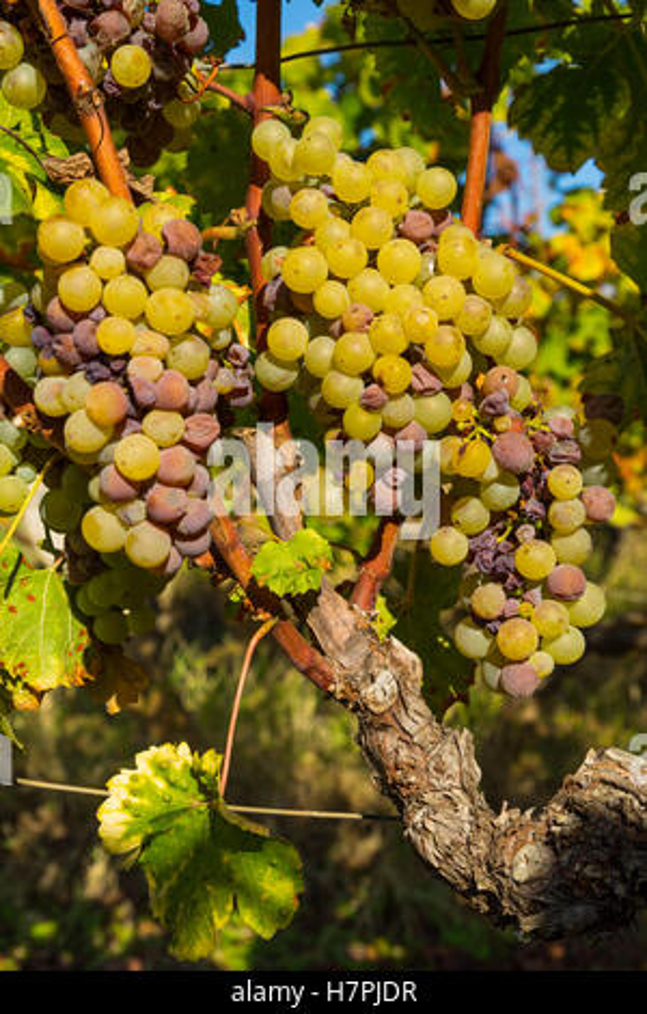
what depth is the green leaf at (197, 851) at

Maybe 0.52 m.

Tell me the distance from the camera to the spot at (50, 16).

Somewhere near 0.45 m.

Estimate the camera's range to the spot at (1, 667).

Close to 0.54 m.

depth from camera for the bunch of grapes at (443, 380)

It's about 0.49 m away.

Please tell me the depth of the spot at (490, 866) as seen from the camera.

About 0.50 m from the camera.

